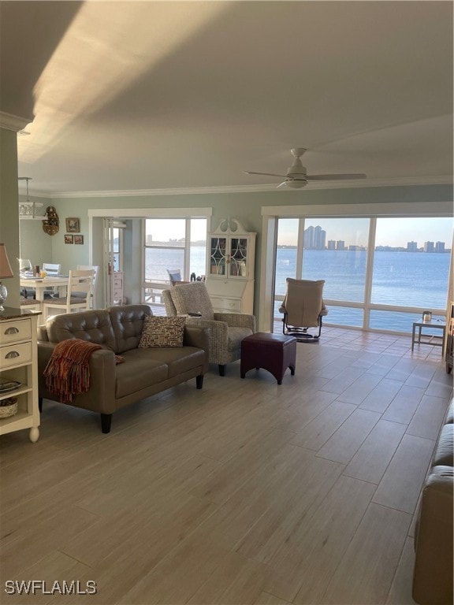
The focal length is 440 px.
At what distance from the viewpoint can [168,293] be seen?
519cm

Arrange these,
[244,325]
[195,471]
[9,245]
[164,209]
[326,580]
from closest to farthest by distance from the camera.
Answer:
[326,580], [195,471], [9,245], [244,325], [164,209]

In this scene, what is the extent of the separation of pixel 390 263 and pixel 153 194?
15.6 feet

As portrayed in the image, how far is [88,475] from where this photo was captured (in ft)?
9.00

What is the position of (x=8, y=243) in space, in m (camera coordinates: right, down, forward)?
(-1.87, -0.51, 3.77)

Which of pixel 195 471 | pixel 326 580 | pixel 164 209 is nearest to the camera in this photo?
pixel 326 580

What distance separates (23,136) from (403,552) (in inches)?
188

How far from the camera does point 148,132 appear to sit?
411 centimetres

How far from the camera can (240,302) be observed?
7301 mm

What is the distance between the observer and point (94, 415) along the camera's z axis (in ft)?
12.2

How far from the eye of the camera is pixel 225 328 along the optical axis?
190 inches

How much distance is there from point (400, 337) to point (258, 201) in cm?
341

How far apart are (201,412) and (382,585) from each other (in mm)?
2139

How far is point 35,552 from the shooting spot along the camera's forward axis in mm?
2059

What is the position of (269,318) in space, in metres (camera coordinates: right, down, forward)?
(0.73, 0.27, 7.49)

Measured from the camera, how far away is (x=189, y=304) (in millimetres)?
5207

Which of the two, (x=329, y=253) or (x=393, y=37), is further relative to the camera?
(x=329, y=253)

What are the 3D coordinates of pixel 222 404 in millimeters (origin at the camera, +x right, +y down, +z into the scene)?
(-40, 940, 4059)

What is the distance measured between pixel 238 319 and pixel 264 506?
314 centimetres

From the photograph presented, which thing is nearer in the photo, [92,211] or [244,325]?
[244,325]

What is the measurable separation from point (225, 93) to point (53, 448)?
107 inches

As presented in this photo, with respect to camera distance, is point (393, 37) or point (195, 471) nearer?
point (393, 37)

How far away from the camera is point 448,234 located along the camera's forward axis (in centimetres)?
811
